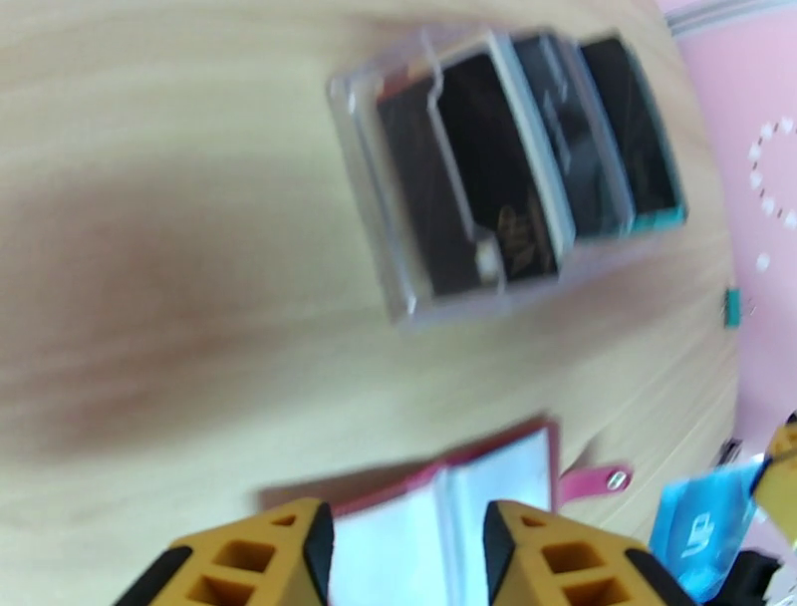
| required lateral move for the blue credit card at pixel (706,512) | Right |
